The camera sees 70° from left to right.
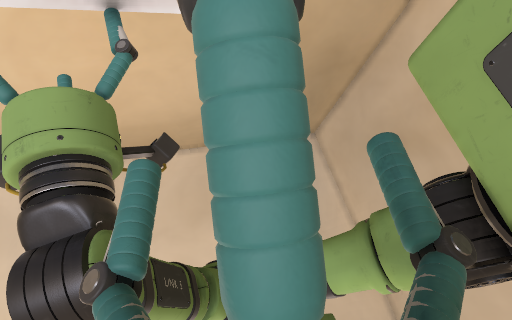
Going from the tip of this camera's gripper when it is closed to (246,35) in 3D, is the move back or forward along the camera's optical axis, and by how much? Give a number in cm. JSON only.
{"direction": "back", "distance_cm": 9.0}

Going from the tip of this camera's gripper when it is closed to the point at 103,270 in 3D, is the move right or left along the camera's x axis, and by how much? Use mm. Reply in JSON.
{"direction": "left", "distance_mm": 50}

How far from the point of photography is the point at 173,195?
2.208 metres

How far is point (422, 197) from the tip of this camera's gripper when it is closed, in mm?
67

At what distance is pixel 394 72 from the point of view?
1955 millimetres

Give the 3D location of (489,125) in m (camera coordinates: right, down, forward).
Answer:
(0.175, -0.026, 0.272)

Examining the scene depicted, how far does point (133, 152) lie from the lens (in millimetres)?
328

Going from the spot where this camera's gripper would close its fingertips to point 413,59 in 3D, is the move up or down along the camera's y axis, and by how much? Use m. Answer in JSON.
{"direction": "up", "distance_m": 0.070}

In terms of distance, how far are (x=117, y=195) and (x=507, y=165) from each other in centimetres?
210.6

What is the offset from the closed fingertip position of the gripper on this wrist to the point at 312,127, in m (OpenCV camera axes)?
(0.417, -0.219, 2.552)

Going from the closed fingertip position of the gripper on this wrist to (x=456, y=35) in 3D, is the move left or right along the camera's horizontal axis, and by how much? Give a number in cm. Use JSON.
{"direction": "right", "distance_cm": 15.8}

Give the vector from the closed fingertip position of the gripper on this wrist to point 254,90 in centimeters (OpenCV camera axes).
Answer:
(0.0, 1.3, -9.0)

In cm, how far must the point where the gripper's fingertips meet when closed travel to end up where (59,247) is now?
17.6

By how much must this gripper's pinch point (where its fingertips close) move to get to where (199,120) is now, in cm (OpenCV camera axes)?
(-33.5, -21.3, 202.1)

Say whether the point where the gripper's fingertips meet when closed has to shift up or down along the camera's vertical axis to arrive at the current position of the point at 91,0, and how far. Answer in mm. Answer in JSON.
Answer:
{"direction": "up", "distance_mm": 111}

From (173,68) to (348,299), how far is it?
165.2cm

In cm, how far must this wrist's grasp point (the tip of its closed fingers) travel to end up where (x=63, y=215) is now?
17.6

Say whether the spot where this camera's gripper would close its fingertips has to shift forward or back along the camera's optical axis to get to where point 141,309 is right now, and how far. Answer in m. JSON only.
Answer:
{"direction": "back", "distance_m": 0.020}

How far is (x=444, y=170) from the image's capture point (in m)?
1.750

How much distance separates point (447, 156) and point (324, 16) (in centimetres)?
88.3
